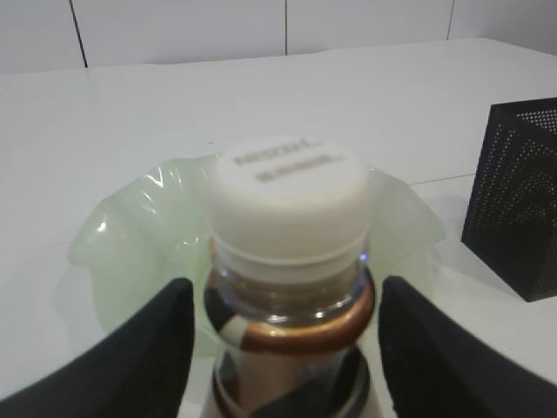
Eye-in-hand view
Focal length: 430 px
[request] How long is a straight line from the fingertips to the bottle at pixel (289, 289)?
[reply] I estimate 4.5 cm.
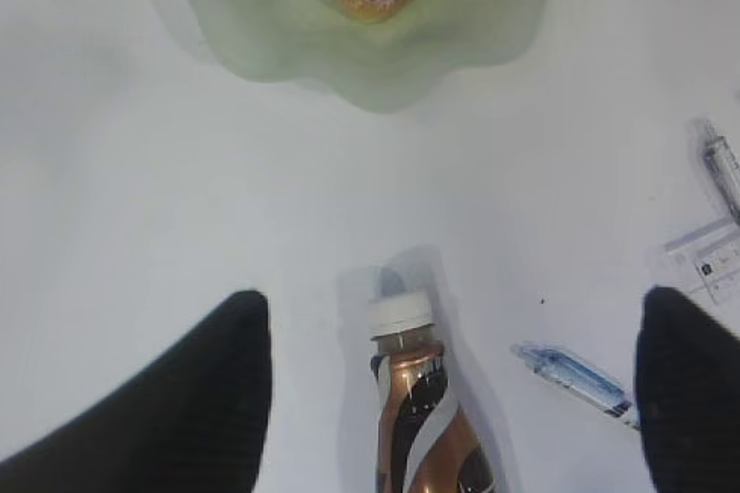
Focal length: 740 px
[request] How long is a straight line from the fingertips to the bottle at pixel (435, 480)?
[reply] I estimate 24.9 cm.
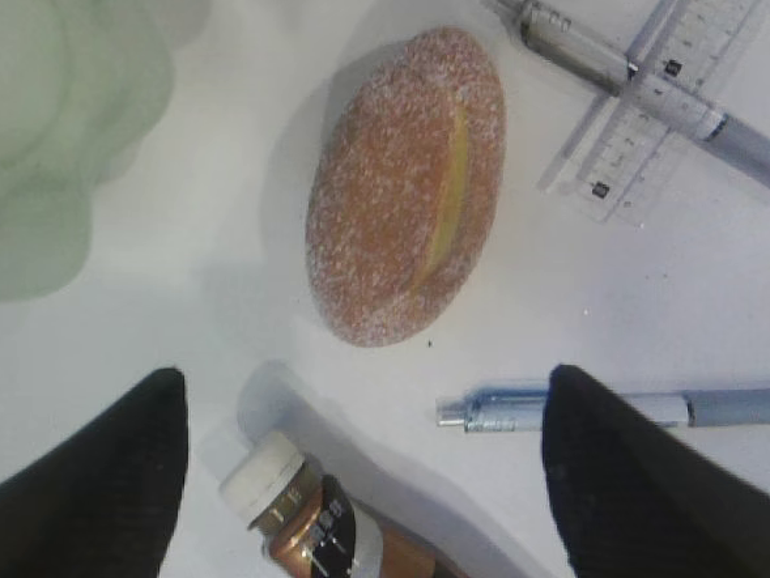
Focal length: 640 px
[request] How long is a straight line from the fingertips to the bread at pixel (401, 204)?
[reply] I estimate 9.1 cm.
